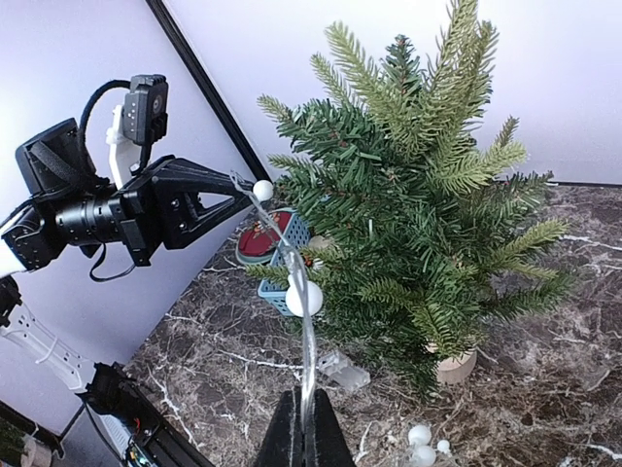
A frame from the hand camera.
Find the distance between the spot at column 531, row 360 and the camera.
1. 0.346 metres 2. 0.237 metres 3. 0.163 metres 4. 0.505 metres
1
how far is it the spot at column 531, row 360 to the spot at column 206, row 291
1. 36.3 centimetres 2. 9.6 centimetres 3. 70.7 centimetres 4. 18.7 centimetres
3
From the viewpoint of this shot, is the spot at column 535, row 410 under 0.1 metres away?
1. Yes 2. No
2
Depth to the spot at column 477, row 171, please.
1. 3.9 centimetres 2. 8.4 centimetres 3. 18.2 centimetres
3
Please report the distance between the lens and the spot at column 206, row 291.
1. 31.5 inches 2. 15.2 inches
1
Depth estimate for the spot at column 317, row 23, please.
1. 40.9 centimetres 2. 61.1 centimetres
2
